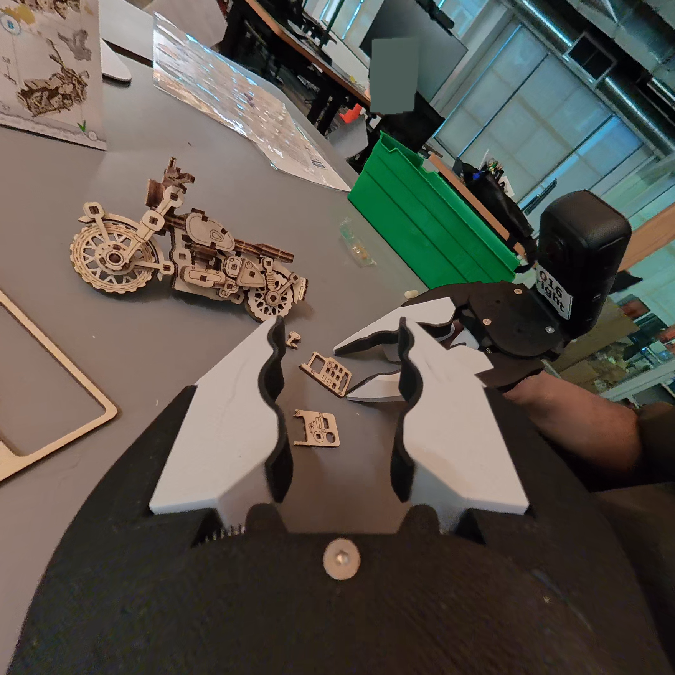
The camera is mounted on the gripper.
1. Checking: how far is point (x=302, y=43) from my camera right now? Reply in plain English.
6.6 ft from the camera.
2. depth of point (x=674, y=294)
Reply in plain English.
Around 14.7 ft.
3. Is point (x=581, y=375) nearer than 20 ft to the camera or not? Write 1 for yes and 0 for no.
1
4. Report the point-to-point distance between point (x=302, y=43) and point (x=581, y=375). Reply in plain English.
Around 14.2 ft.
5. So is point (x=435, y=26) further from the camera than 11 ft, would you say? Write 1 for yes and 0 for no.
1
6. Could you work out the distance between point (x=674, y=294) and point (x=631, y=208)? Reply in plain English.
About 4.8 ft.
